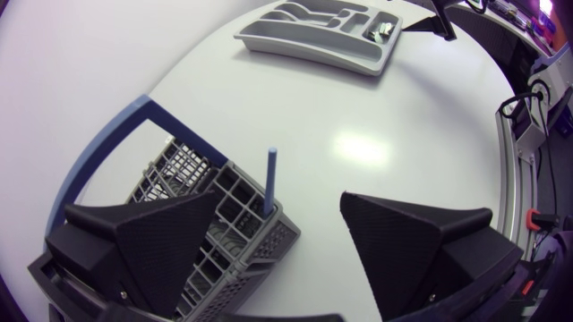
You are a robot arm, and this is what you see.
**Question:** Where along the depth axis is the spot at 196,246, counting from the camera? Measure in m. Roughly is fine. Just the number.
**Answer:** 0.08

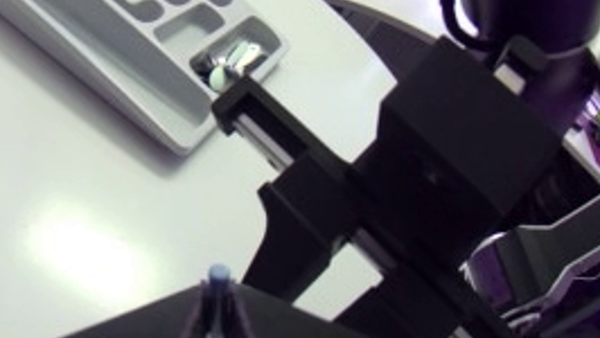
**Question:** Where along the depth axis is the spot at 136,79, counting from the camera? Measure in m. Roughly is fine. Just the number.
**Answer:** 0.52

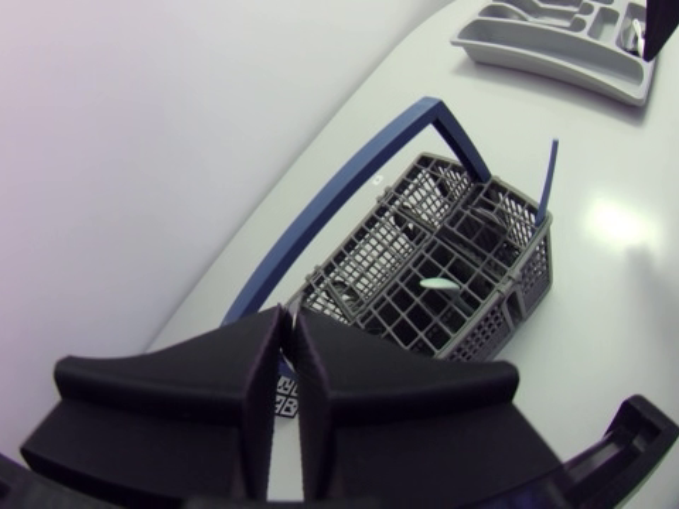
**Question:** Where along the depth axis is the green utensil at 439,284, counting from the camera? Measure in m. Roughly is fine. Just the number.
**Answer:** 0.19

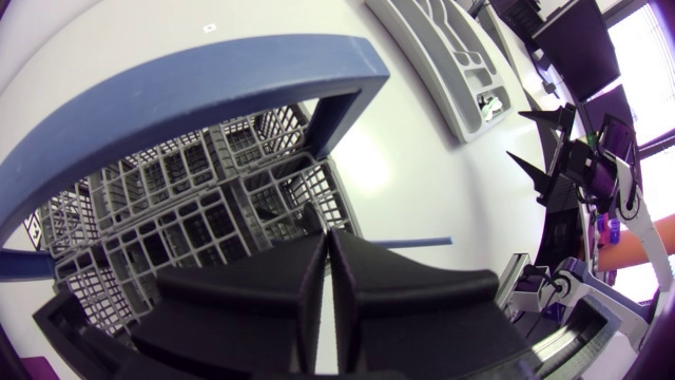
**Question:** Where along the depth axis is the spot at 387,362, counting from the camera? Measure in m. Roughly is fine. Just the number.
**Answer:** 0.03

